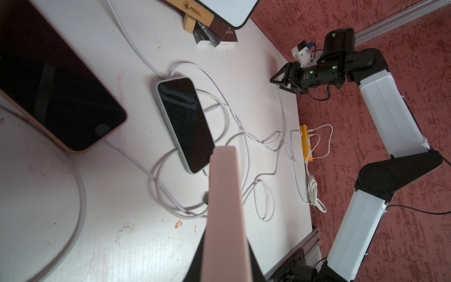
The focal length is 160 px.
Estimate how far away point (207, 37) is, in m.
0.338
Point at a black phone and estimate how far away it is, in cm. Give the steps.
Pixel: (177, 99)
Edge pixels: (170, 79), (204, 166)
Apparent size = sqrt((204 - 170)^2 + (166 - 79)^2) = 93 px
True size: about 15.1 cm
Distance from the camera = focal length * true size / apparent size = 160 * 15.1 / 93 = 26.0 cm
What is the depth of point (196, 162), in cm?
27.8
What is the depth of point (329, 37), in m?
0.447
